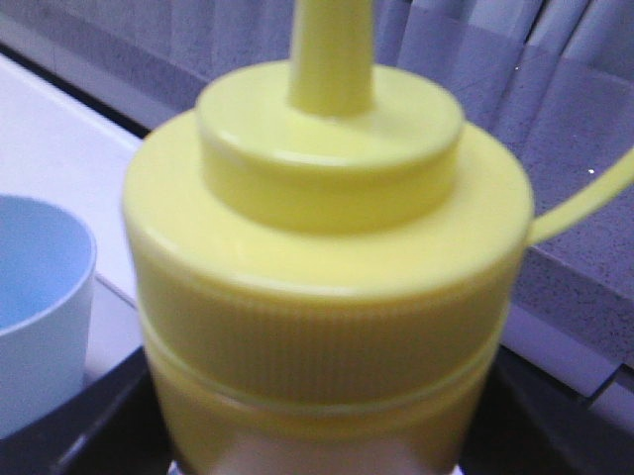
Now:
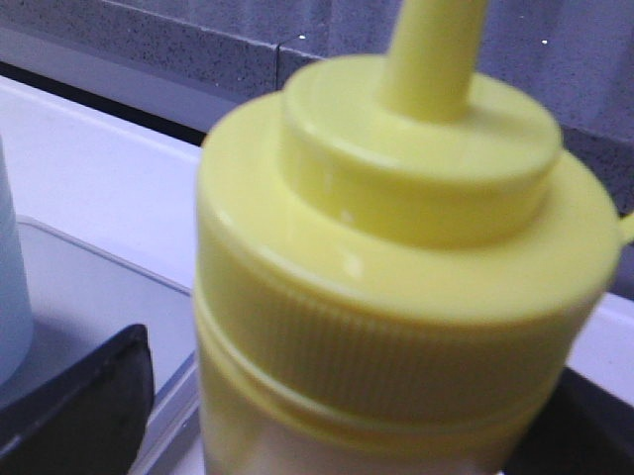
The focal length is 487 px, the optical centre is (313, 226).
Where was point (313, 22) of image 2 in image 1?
hidden
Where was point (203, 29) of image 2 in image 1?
hidden
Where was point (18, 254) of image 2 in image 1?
[86, 335]
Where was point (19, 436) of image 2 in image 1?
on the gripper
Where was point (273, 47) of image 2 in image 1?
hidden
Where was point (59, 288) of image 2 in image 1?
[108, 348]
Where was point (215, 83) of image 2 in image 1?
hidden
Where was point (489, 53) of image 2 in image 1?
[536, 176]
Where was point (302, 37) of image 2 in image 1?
hidden
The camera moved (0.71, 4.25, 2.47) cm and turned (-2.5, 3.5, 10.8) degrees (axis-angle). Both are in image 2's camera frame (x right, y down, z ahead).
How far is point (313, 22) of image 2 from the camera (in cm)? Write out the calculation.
Same point in image 1: hidden, so can't triangulate
Depth ~ 37.7 cm
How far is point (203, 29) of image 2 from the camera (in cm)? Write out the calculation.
Same point in image 1: hidden, so can't triangulate
Depth ~ 33.7 cm
